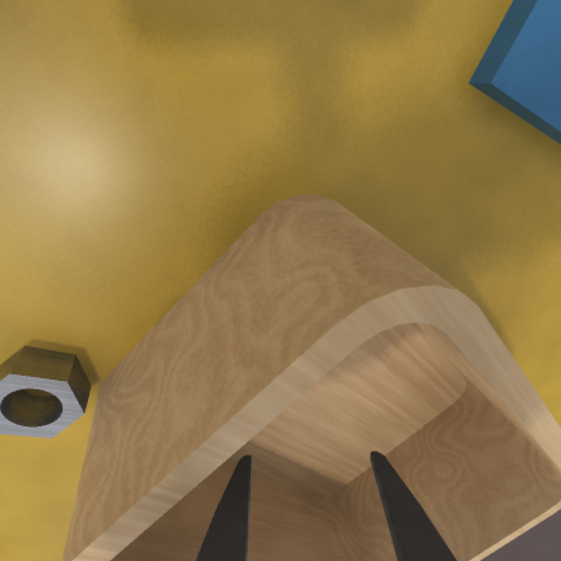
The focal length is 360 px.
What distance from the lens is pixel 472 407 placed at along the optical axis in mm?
177

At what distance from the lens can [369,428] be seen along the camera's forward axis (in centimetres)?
17.7

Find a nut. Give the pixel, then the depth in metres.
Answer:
(29, 407), 0.116 metres

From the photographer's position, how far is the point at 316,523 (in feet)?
0.573

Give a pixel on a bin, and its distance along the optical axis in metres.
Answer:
(321, 443), 0.172 metres

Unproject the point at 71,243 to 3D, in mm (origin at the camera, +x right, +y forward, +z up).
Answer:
(-60, 102, 10)

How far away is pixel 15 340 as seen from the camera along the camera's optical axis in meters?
0.111

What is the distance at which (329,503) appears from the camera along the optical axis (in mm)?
192

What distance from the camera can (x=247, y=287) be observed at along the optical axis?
0.301ft

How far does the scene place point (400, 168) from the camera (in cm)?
11.9

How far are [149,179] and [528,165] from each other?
129mm

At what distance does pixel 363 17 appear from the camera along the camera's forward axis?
97mm

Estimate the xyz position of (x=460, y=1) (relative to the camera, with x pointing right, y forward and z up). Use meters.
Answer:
(0.048, 0.101, 0.073)
